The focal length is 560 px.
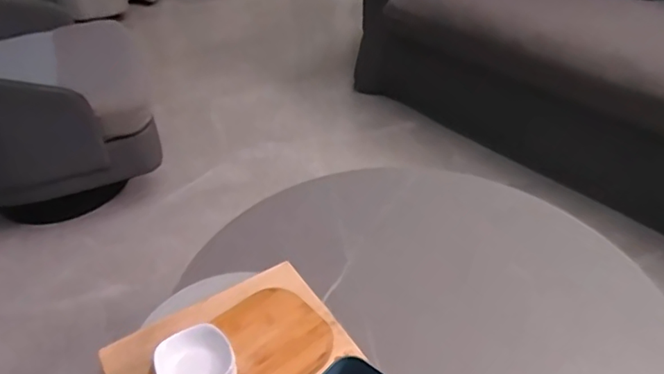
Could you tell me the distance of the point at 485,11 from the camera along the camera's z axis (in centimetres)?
179.7

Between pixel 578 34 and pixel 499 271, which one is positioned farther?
pixel 578 34

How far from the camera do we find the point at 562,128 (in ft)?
5.801

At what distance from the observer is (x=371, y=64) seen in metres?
2.099

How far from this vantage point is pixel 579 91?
1648 mm

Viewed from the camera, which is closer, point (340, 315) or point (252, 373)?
point (252, 373)

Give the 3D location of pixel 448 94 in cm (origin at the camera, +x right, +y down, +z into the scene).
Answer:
(38.8, -31.1, 197.3)

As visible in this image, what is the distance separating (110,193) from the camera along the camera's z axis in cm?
171.3

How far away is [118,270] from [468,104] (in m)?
1.253

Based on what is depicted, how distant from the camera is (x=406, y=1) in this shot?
6.360 feet

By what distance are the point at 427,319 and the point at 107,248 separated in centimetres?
103.4

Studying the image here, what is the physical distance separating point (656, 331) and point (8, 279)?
1.463 m

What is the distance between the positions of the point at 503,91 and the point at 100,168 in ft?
4.192

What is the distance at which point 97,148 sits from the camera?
1522mm

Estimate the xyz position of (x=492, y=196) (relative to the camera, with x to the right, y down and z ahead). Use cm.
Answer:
(26.2, 1.8, 96.1)

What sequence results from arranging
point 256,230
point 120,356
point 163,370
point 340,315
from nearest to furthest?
point 163,370, point 120,356, point 340,315, point 256,230

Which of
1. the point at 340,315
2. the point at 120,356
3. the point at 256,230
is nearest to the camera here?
the point at 120,356

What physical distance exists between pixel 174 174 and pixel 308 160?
460 millimetres

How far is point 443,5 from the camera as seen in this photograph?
1881 mm

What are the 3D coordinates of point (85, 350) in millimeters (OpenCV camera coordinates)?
(-662, 438, 1410)

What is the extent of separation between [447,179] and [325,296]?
0.305m

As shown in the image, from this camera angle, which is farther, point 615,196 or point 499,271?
point 615,196

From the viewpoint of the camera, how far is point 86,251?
1523 mm
